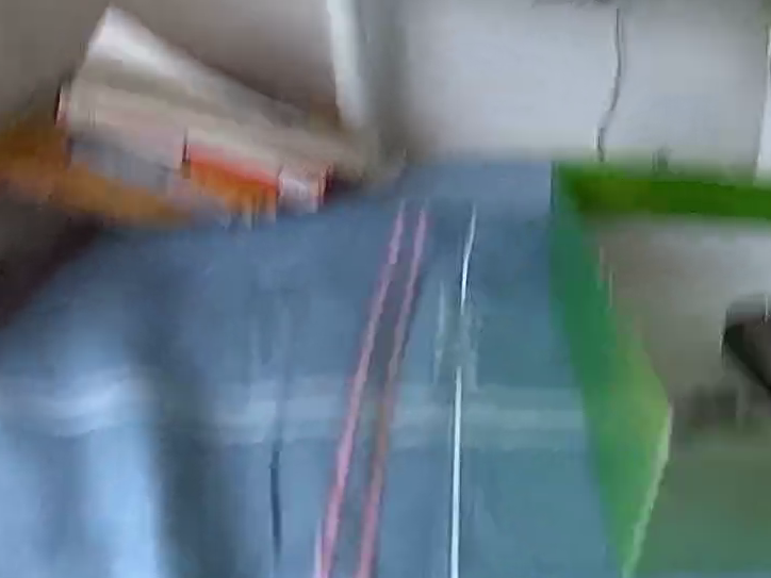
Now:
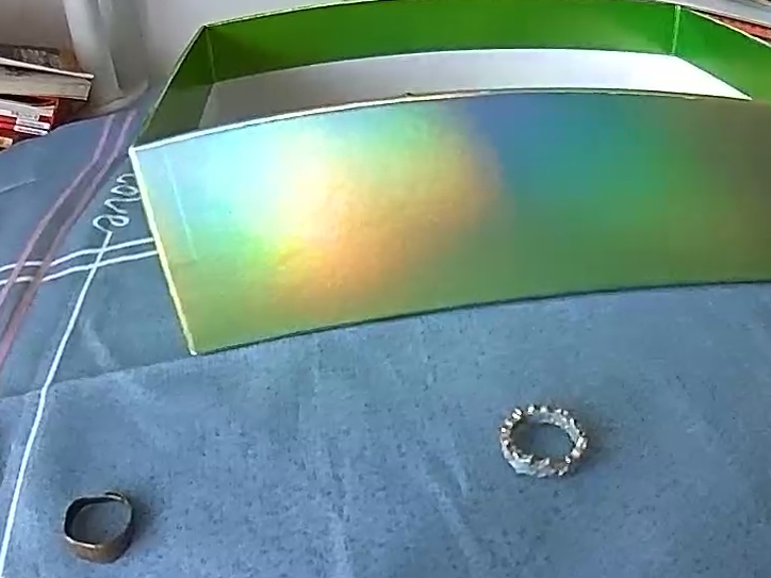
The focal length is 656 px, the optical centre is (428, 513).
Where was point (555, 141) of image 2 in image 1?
out of view
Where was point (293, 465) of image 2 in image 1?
out of view
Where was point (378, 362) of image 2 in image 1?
out of view
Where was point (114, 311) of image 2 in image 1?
[507, 509]
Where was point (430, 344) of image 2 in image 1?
out of view
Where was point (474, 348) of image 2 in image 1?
out of view
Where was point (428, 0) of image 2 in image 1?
out of view
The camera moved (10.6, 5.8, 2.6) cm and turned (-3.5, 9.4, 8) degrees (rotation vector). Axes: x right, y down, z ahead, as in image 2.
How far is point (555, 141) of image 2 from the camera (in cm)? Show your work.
In image 1: out of view, so can't triangulate
Depth ≈ 15.8 cm
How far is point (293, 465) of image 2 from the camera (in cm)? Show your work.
In image 1: out of view, so can't triangulate
Depth ≈ 16.7 cm
